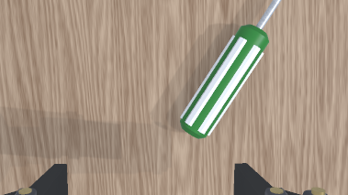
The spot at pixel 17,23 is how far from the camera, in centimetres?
around 19.6cm
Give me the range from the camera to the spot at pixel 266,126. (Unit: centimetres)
around 21.1cm
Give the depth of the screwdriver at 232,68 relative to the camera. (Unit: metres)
around 0.186m
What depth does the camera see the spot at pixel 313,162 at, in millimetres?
around 216mm
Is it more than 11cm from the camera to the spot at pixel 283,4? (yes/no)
yes
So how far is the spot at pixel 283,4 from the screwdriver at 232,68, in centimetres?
around 5.7cm
